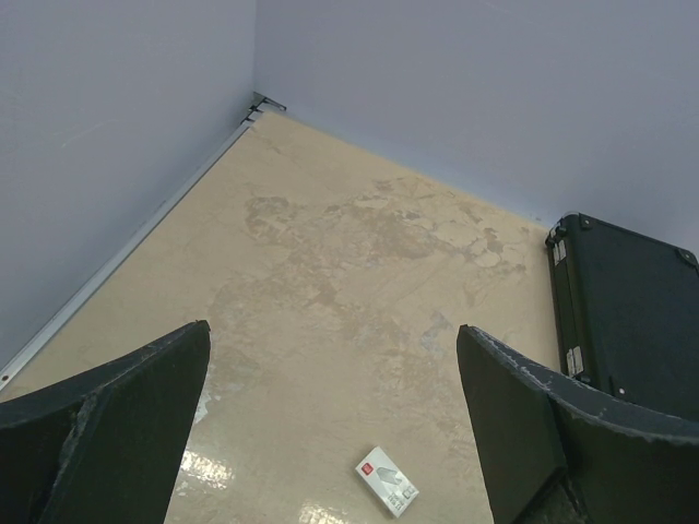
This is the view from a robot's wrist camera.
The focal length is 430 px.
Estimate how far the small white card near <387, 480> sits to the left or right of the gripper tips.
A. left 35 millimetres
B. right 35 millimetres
B.
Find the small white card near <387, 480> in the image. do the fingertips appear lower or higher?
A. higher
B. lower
A.
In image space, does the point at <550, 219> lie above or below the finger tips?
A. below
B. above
B.
